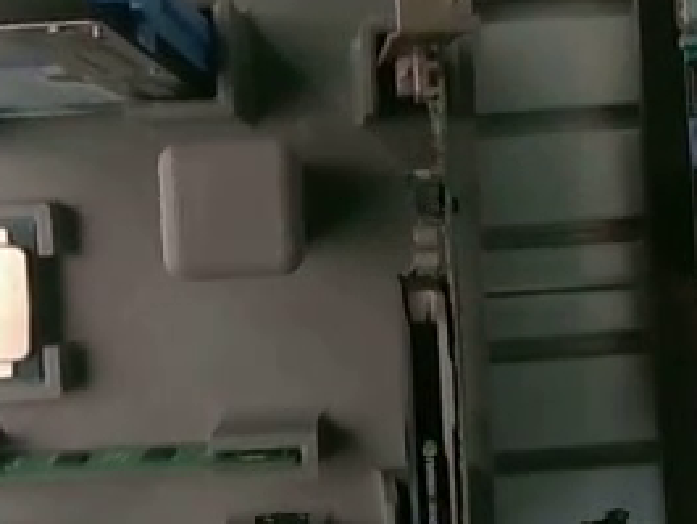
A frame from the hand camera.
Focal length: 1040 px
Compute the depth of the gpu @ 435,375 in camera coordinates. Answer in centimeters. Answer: That's 28.2 cm.
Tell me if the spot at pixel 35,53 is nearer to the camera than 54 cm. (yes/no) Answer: yes
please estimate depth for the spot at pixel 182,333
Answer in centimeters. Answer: It's about 36.0 cm away.
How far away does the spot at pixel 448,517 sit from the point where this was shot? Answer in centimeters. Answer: I'd say 28.7 cm.
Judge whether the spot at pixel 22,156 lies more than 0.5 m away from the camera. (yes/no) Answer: no
